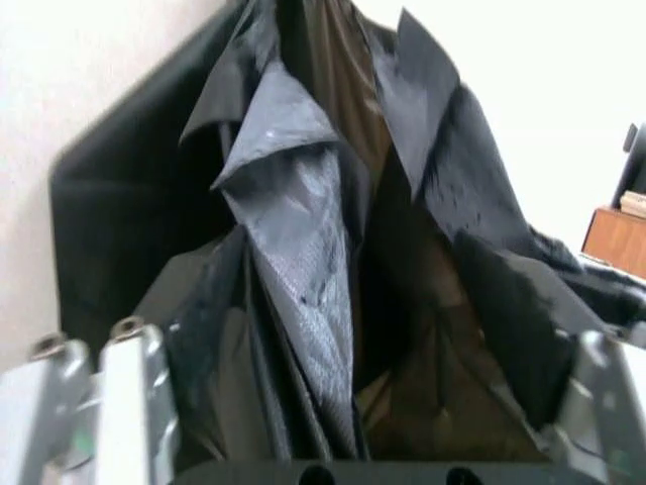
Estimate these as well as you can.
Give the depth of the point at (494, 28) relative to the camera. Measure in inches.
14.3
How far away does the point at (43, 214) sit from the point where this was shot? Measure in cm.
22.5
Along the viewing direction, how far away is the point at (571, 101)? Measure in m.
0.527
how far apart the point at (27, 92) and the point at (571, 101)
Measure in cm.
68.1
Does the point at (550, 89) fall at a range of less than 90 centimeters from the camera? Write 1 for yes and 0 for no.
1
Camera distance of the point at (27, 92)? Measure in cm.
20.4
